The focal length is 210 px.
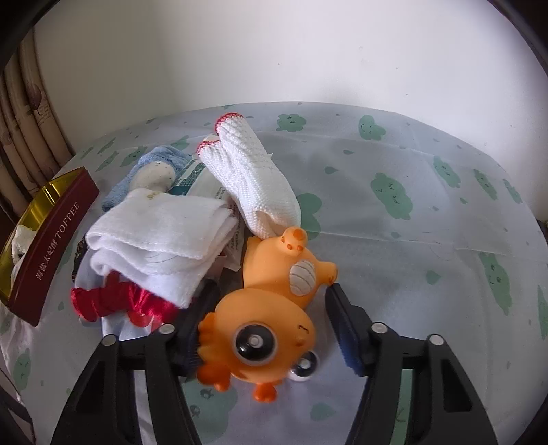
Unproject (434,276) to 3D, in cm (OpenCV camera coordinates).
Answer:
(12.4, 3.4, 12.4)

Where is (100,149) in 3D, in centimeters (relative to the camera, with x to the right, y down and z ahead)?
(-44.9, -21.8, 38.2)

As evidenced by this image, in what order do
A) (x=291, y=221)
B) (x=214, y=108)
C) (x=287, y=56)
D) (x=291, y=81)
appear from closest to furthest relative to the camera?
1. (x=291, y=221)
2. (x=287, y=56)
3. (x=291, y=81)
4. (x=214, y=108)

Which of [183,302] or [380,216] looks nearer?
[183,302]

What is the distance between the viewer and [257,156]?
11.3 cm

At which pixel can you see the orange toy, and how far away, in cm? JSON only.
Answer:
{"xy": [271, 308], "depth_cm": 8.4}

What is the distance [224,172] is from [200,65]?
0.366 meters

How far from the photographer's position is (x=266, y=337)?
0.076 meters

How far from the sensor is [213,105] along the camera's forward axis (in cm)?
37.1

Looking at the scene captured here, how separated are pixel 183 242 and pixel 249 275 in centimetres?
3.7

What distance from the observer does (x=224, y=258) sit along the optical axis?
118mm

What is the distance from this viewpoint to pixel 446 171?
8.08 inches

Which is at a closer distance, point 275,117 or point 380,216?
point 380,216

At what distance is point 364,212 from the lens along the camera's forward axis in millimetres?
170

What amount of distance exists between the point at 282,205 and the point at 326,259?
5.9 cm

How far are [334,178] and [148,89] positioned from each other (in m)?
0.474

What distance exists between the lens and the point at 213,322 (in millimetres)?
82

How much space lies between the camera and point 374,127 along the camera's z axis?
0.887ft
